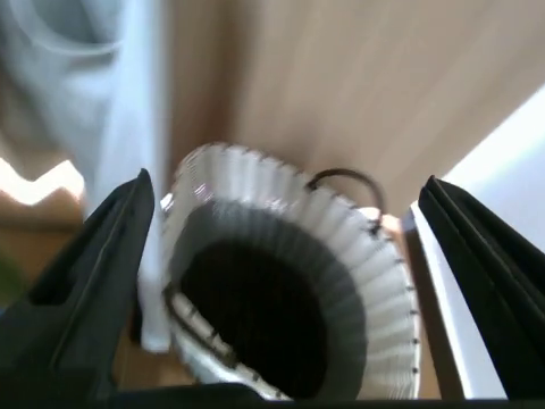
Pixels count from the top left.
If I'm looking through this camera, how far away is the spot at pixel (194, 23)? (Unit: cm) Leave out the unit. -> 59.6
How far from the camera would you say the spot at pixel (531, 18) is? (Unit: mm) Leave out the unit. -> 644
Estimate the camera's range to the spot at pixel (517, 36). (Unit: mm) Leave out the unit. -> 673
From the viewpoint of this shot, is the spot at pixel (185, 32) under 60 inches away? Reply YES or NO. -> YES
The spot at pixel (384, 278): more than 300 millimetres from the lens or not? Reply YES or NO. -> YES
